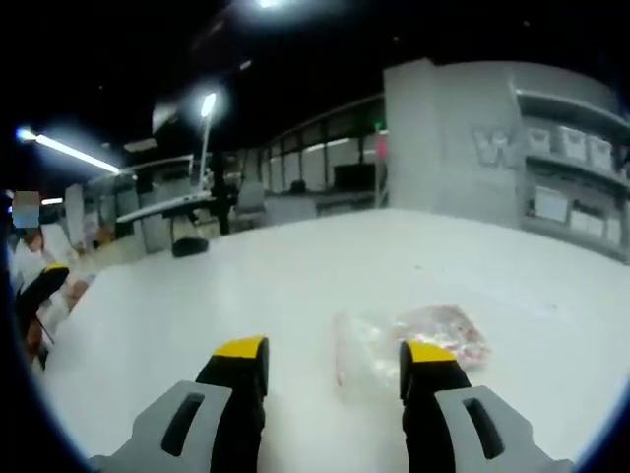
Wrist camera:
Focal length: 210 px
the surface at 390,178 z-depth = 2.68 m
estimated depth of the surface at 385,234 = 0.52 m
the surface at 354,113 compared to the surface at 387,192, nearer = The surface at 387,192
